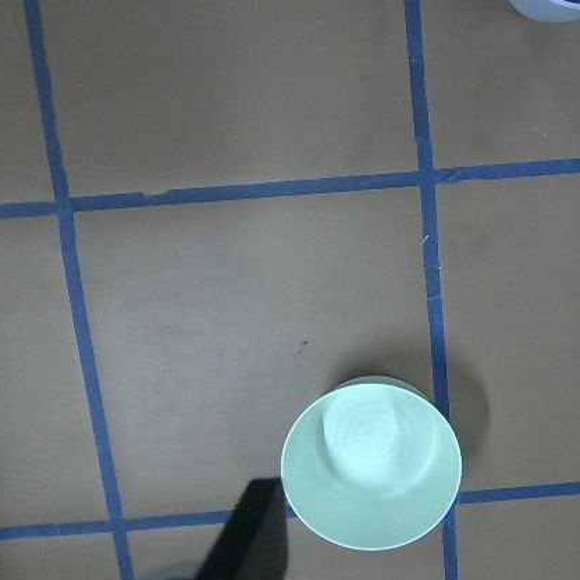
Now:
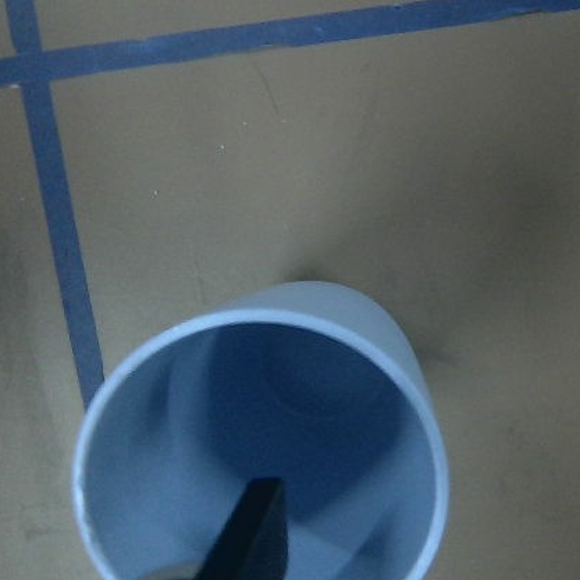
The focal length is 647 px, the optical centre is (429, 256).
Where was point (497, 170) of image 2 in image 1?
out of view
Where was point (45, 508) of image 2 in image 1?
[374, 60]
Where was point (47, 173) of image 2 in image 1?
out of view
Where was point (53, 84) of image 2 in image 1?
out of view
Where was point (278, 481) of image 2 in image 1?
on the gripper
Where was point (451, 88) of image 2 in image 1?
out of view
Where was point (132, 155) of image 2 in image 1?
out of view
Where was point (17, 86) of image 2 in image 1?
out of view
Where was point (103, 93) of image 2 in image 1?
out of view
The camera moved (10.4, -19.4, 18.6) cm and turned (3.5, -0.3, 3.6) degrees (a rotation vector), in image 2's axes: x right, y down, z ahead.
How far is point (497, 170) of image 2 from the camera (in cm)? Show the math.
Match in image 1: out of view, so can't triangulate
Estimated depth ≈ 23.1 cm
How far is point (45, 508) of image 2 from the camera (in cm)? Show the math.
Match in image 1: (374, 60)
Lens distortion: small
Corrected for the turn = (374, 60) rotated by (-3.5, 0.3, -3.6) degrees = (368, 106)
Parallax in y = 106 - 508 = -402 px
Pixels from centre = 106 - 256 = -150 px
Depth = (focal length * move down - pixels from centre * move ahead) / parallax = (647 * (-19.4) - (-150) * 18.6) / (-402) = (-12551.8 - (-2790)) / (-402) = -9761.8 / (-402) = 24.3 cm
